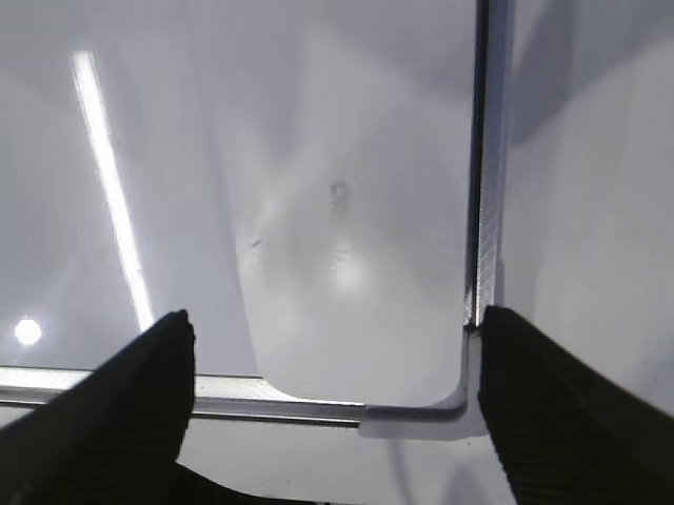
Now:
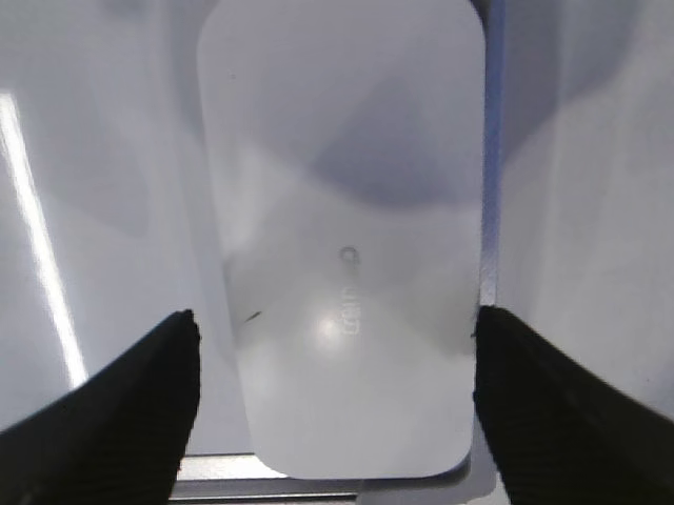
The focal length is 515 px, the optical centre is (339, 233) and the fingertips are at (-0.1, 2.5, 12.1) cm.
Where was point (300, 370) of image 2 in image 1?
[300, 300]
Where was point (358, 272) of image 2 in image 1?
[350, 209]
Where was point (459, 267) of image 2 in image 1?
[449, 214]
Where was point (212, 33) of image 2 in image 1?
out of view
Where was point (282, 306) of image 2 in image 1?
[282, 238]
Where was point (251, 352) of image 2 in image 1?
[254, 278]
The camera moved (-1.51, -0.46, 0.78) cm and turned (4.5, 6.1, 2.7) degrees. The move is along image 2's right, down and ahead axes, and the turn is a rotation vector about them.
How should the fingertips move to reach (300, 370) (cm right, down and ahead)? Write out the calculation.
Same point in image 1: (300, 300)
Lens distortion: small
Corrected for the turn = (300, 300) rotated by (-4.5, -6.1, -2.7) degrees = (248, 346)
Shift in x = 248 - 300 = -52 px
Pixels from centre = 248 - 339 = -91 px
Depth = (focal length * move right - pixels from centre * move ahead) / shift = (515 * (-1.51) - (-91) * 0.78) / (-52) = (-777.65 - (-70.98)) / (-52) = -706.67 / (-52) = 13.6 cm
Right of the camera = (x - centre x) * depth / focal length = (300 - 339) * 13.6 / 515 = -1.0 cm
Down from the camera = (y - centre y) * depth / focal length = (370 - 233) * 13.6 / 515 = 3.6 cm
From the fingertips = (right, down, depth) - fingertips = (-1.0, 3.6, 13.6) - (-0.1, 2.5, 12.1) = (-0.9, 1.1, 1.5) cm
Is that point where the fingertips would close? maybe
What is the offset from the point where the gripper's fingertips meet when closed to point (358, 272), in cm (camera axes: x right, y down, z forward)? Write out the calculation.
Same point in image 1: (350, 209)
Lens distortion: small
Corrected for the turn = (350, 209) rotated by (-4.5, -6.1, -2.7) degrees = (295, 250)
Shift in x = 295 - 358 = -63 px
Pixels from centre = 295 - 339 = -44 px
Depth = (focal length * move right - pixels from centre * move ahead) / shift = (515 * (-1.51) - (-44) * 0.78) / (-63) = (-777.65 - (-34.32)) / (-63) = -743.33 / (-63) = 11.8 cm
Right of the camera = (x - centre x) * depth / focal length = (358 - 339) * 11.8 / 515 = 0.4 cm
Down from the camera = (y - centre y) * depth / focal length = (272 - 233) * 11.8 / 515 = 0.9 cm
From the fingertips = (right, down, depth) - fingertips = (0.4, 0.9, 11.8) - (-0.1, 2.5, 12.1) = (0.5, -1.6, -0.3) cm
Is that point where the fingertips would close? maybe
